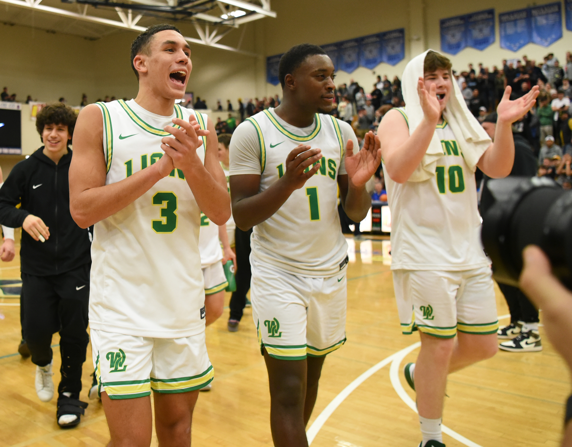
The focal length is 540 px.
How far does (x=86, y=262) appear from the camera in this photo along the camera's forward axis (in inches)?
151

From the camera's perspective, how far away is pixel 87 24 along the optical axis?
1083 inches

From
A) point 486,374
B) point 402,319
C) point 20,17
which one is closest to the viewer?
point 402,319

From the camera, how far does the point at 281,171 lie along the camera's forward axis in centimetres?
273

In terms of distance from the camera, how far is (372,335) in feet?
18.8

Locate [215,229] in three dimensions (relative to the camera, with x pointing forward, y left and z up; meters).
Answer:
(4.61, 0.60, -0.05)

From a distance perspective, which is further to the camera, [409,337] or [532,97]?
[409,337]

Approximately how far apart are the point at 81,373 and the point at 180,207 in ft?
8.20

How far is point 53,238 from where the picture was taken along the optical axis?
147 inches

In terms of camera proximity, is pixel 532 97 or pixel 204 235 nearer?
pixel 532 97

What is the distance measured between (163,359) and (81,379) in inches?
102

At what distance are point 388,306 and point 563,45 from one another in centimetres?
1499

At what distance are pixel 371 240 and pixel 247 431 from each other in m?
11.4

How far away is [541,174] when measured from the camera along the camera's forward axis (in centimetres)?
1391

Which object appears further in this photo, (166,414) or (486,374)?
(486,374)

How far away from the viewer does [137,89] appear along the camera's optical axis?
28.5m

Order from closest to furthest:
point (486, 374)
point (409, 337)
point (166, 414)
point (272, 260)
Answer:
point (166, 414) < point (272, 260) < point (486, 374) < point (409, 337)

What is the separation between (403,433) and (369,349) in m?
1.80

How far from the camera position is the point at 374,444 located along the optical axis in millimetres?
3285

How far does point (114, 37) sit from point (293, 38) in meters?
10.7

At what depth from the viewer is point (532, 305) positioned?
207 inches

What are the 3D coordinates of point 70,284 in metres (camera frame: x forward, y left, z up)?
(3.72, 1.49, -0.42)

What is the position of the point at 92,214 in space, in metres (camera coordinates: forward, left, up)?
(2.13, 0.77, 0.04)
